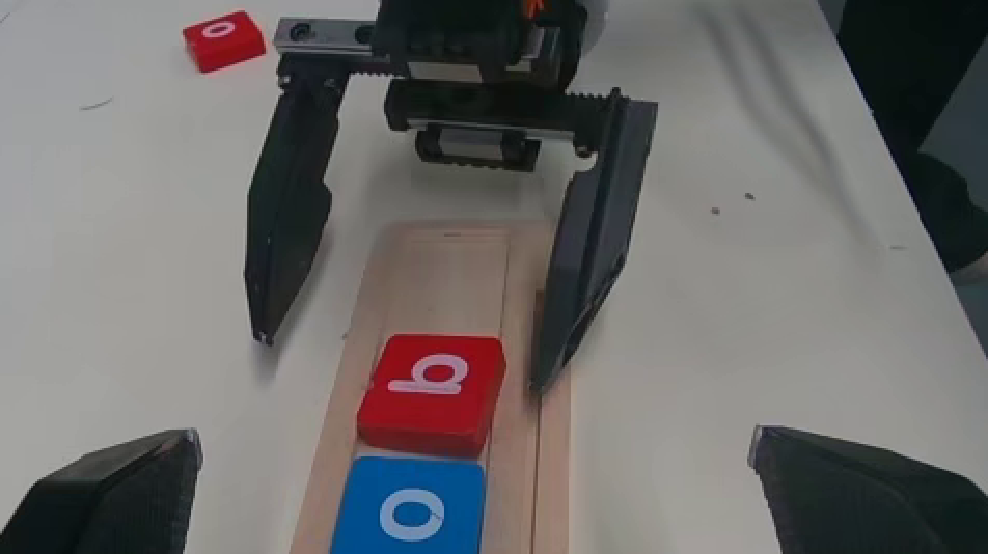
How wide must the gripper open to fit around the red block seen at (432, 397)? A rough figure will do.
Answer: 3 cm, roughly.
